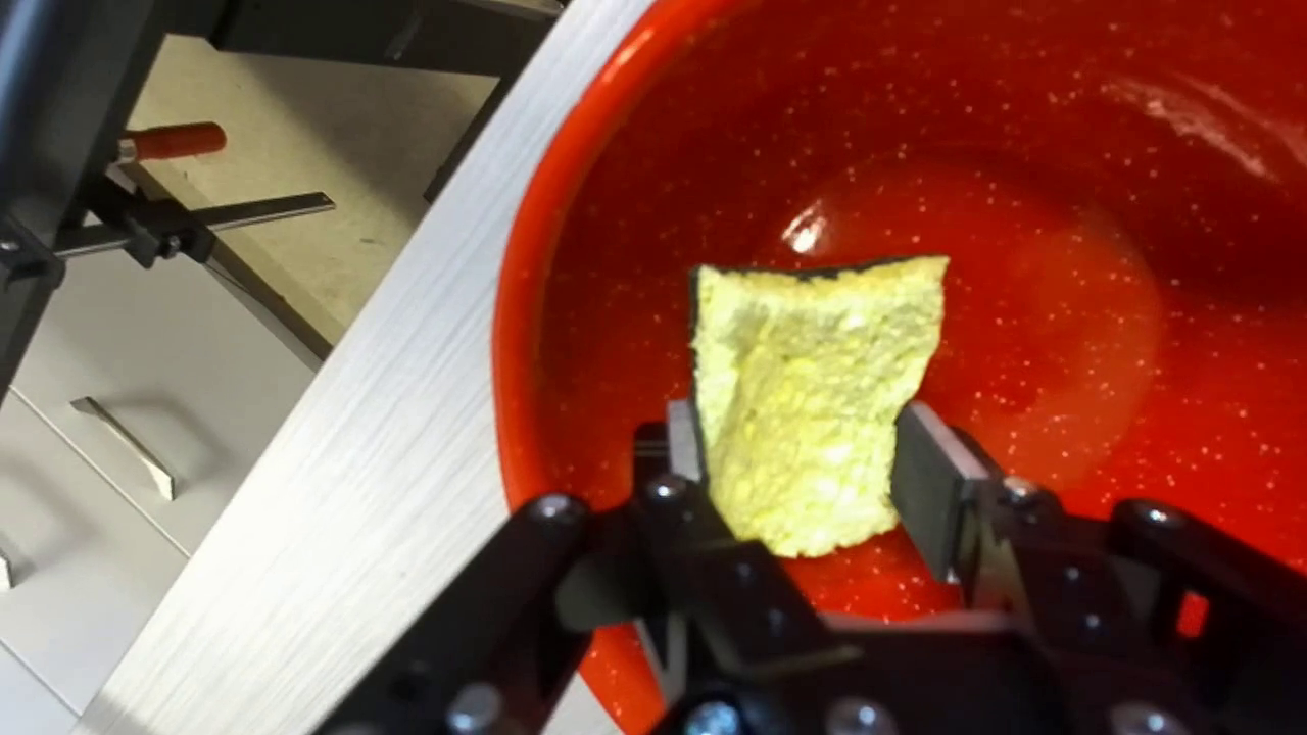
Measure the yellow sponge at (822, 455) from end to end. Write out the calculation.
True span ≈ 6.3 cm
Edges: (819, 274), (824, 553)
Span in pixels = √((824 - 819)² + (553 - 274)²) = 279 px
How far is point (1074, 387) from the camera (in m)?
0.165
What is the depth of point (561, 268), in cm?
15.1
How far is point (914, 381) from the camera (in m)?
0.161
